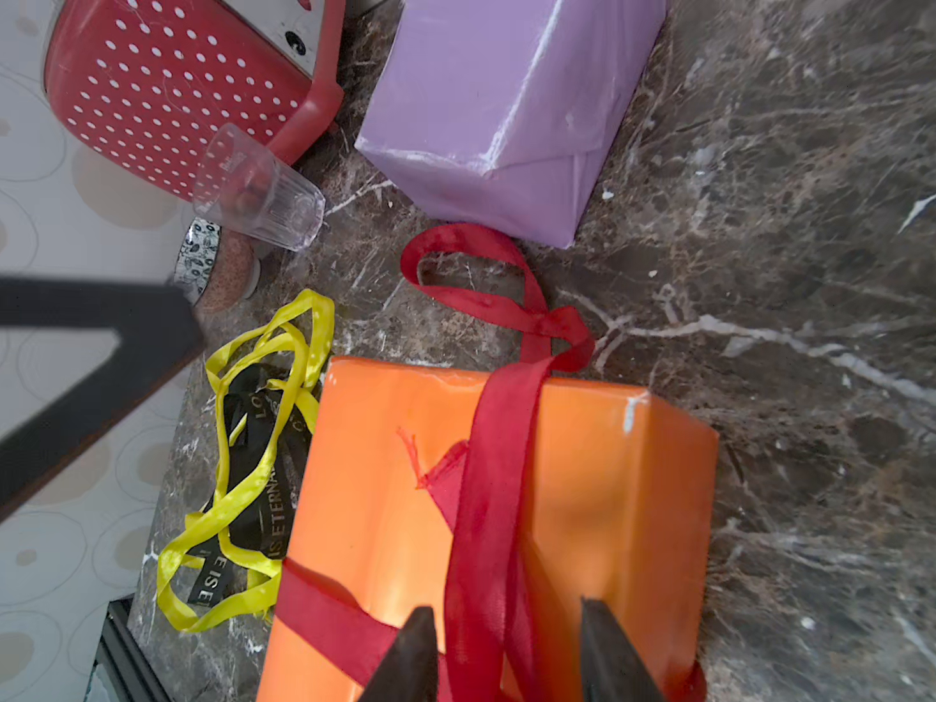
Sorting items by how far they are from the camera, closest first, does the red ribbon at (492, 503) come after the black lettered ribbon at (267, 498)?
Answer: No.
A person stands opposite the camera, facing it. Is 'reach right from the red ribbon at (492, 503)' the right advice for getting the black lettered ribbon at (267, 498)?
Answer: Yes.
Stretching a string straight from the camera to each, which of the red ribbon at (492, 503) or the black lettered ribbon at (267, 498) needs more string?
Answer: The black lettered ribbon.
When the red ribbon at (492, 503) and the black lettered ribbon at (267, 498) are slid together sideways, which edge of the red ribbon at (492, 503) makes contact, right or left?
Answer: Left.
